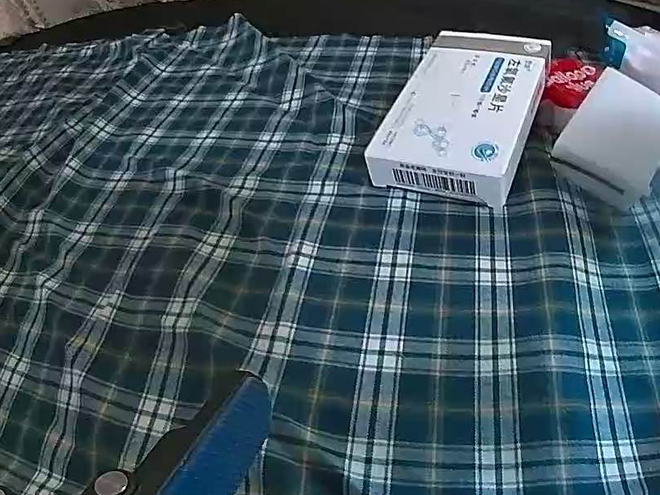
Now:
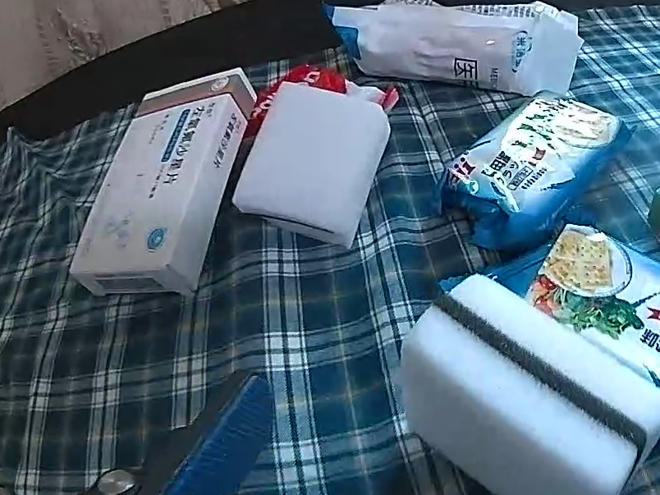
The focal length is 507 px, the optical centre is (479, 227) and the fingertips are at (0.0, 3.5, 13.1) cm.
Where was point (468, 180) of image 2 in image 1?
out of view
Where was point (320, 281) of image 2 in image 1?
[605, 229]
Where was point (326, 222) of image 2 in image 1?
[630, 185]
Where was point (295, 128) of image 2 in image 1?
[620, 107]
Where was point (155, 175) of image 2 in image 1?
[475, 100]
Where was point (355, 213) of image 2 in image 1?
[647, 186]
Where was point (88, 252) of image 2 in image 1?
[391, 144]
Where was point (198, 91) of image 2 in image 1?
[507, 46]
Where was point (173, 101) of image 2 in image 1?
[480, 46]
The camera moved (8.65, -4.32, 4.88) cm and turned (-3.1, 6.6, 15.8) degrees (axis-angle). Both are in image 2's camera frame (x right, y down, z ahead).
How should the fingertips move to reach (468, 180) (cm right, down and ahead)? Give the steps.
In image 1: out of view, so can't triangulate
Depth ≈ 18.6 cm
Right of the camera = (x − centre x) × depth / focal length = (468 − 479) × 18.6 / 507 = -0.4 cm
Down from the camera = (y − centre y) × depth / focal length = (180 − 227) × 18.6 / 507 = -1.7 cm
From the fingertips = (right, down, depth) − fingertips = (-0.4, -1.7, 18.6) − (0.0, 3.5, 13.1) = (-0.4, -5.2, 5.5) cm
Would closing now pinch that exact spot? no
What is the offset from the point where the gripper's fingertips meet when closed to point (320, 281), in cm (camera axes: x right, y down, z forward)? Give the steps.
In image 1: (605, 229)
Lens distortion: small
With the camera's turn undone = (605, 229) rotated by (3.1, -6.6, -15.8) degrees = (538, 176)
Disparity in x = 538 − 320 = 218 px
Pixels from centre = 538 − 479 = 59 px
Depth = (focal length × move right − pixels from centre × move ahead) / disparity = (507 × 8.65 − 59 × 4.88) / 218 = (4385.55 − 287.92) / 218 = 4097.63 / 218 = 18.8 cm
Right of the camera ≈ -6.1 cm
Down from the camera ≈ 2.1 cm
From the fingertips = (right, down, depth) − fingertips = (-6.1, 2.1, 18.8) − (0.0, 3.5, 13.1) = (-6.1, -1.4, 5.7) cm
Would closing now pinch that exact spot? no
